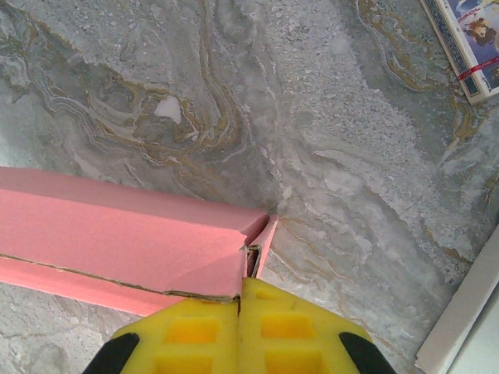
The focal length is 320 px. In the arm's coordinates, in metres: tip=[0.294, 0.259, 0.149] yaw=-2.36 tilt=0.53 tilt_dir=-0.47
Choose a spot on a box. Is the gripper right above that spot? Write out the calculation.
Box: at (461, 4)
Going straight down, the gripper lands at: (272, 238)
Gap right in the image ~ 0.116 m
Gap up in the image ~ 0.140 m
Image right, in the arm's axes = (cos(yaw), sin(yaw)) = (cos(-2.36), sin(-2.36)) = (-0.710, -0.704)
Image up, in the arm's axes = (-sin(yaw), cos(yaw)) = (0.704, -0.710)
Move = gap right * image right + gap up * image up = 0.116 * (-0.710, -0.704) + 0.140 * (0.704, -0.710) = (0.016, -0.181) m
Goal = tip + move = (0.294, 0.259) + (0.016, -0.181) = (0.310, 0.078) m
Distance to move = sqrt(0.016**2 + (-0.181)**2) = 0.182 m
Lined up (within 0.02 m)? 0.182 >= 0.02, so no
